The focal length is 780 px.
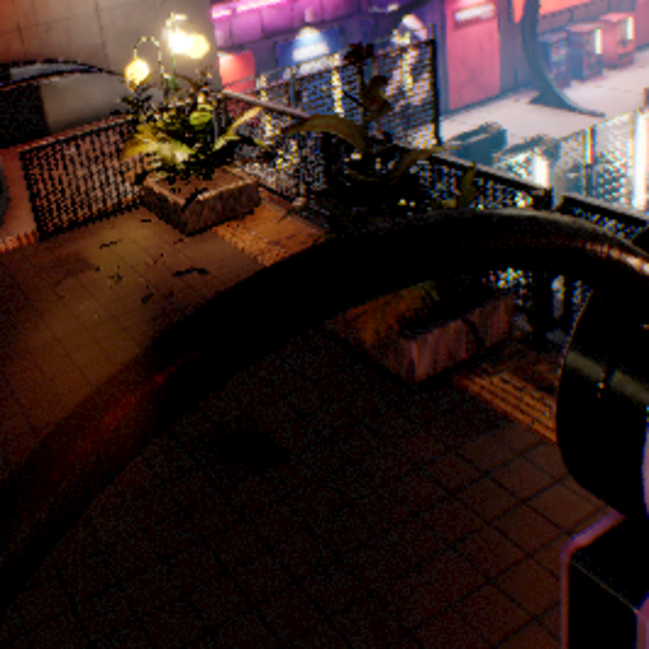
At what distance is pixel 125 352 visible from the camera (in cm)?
698

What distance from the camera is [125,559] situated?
508cm

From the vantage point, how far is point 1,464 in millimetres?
5806

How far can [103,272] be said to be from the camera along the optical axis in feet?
27.3

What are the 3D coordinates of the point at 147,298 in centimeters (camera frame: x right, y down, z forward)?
(-180, -27, 776)

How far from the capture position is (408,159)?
20.7 feet

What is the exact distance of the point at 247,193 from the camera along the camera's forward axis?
9.09 metres

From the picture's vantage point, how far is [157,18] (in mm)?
17572

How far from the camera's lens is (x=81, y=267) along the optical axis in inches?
332

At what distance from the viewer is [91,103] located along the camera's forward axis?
13067 millimetres

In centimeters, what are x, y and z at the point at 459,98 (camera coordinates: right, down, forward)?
(496, -874, 3048)
